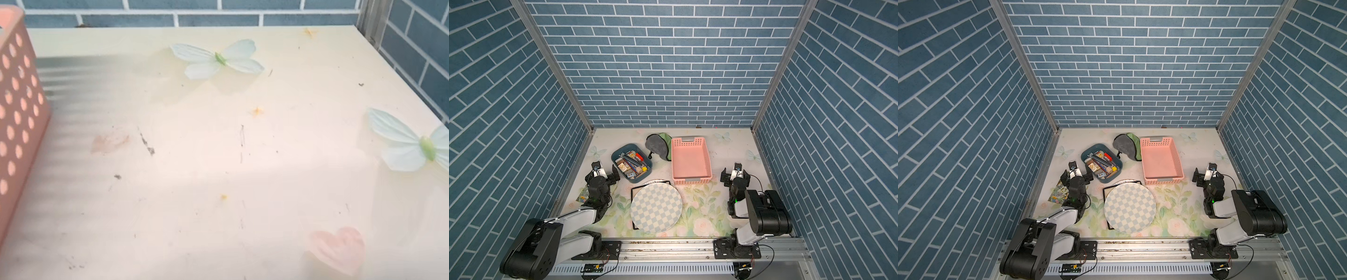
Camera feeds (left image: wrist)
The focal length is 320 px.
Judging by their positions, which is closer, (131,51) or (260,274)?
(260,274)

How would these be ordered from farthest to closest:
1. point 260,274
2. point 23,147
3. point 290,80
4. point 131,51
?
point 131,51, point 290,80, point 23,147, point 260,274

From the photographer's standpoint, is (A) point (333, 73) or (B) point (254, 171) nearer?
(B) point (254, 171)

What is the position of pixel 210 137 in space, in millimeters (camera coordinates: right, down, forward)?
(-10, -2, 288)

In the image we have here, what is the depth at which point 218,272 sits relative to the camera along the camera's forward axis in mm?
198

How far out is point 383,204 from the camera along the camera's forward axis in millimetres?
229

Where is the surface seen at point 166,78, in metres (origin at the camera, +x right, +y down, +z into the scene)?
(-0.059, -0.063, 0.356)

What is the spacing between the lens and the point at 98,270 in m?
0.204

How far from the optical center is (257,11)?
458 mm

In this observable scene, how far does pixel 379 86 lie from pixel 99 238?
31.2cm

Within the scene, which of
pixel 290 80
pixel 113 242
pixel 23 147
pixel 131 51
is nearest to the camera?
pixel 113 242

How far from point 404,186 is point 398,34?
0.284m

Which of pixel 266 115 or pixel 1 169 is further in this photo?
pixel 266 115

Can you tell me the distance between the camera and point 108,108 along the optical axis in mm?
318

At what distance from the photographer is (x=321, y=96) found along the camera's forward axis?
0.331 metres

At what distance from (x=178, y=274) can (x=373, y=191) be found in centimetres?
15.4

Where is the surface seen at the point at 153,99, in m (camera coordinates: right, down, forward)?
(-0.067, -0.038, 0.329)

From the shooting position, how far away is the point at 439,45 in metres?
0.359

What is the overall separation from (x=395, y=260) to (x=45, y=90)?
0.344 metres

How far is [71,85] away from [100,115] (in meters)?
0.063

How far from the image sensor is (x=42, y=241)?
0.219m

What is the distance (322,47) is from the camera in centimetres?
41.6

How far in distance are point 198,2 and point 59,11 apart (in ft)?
0.600
